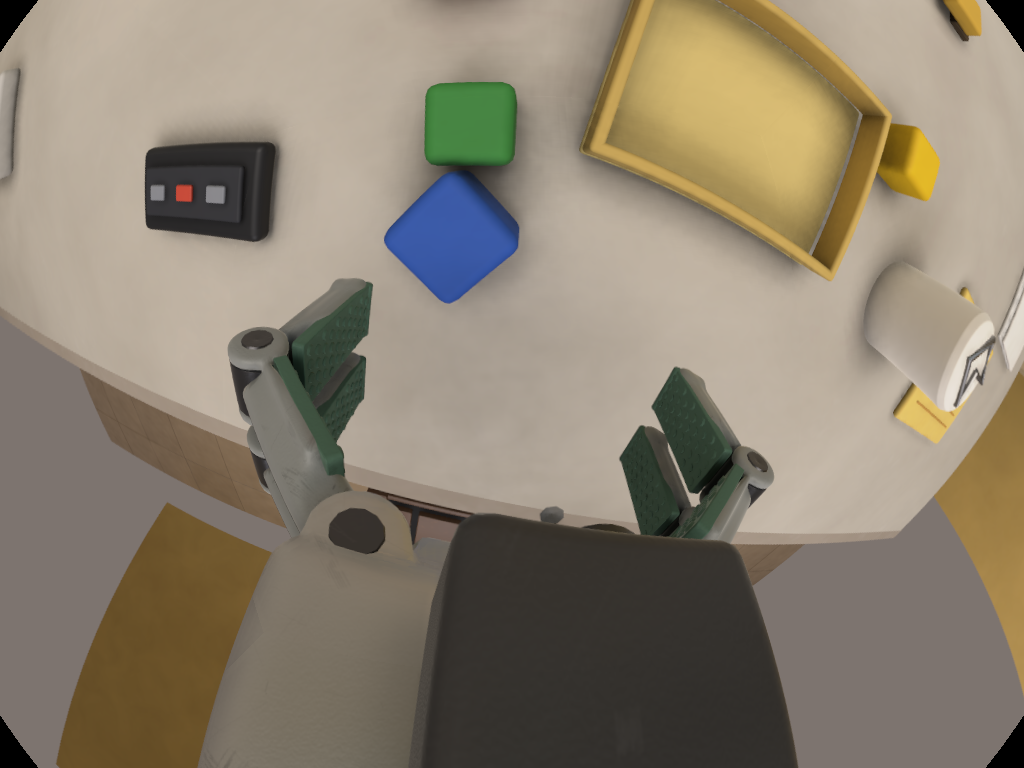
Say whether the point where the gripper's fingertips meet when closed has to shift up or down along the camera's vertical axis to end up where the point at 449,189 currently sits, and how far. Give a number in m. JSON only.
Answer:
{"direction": "up", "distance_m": 0.100}

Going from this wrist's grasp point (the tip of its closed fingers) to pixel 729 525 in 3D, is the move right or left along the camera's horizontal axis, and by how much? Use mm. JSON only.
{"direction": "right", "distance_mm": 51}

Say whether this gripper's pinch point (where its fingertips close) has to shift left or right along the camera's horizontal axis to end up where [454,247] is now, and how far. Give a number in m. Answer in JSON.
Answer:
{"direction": "left", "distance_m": 0.032}

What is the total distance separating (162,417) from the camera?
162.1cm

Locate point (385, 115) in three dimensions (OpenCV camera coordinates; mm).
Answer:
(-85, -181, 191)

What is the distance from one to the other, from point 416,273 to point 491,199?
0.209 ft

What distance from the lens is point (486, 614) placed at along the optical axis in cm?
2.2

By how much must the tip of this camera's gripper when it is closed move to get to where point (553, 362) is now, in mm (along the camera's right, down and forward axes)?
(33, -17, 163)

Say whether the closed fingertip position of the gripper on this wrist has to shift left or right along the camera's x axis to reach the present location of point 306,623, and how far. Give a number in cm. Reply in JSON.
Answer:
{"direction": "left", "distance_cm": 2.4}

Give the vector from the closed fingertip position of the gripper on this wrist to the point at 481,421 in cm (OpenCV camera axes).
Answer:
(-2.9, 3.5, 20.0)

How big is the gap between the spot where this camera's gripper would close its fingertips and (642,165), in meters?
0.145

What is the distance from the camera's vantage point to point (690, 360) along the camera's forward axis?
292 millimetres

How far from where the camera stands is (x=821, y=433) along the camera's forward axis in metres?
0.340

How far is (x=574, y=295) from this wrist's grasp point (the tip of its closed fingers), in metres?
0.152

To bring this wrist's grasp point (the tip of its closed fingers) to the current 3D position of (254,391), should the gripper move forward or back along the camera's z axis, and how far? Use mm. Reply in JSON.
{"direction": "back", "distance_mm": 69}

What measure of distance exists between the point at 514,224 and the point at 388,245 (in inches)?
3.04

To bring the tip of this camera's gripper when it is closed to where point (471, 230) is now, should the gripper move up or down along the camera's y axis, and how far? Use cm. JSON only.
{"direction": "up", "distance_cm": 8.1}

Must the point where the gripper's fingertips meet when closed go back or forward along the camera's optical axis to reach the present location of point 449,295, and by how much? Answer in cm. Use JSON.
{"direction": "forward", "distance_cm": 7.0}

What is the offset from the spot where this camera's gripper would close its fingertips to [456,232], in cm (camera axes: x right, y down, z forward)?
(-3.0, -8.1, 4.8)

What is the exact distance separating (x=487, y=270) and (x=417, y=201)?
56mm
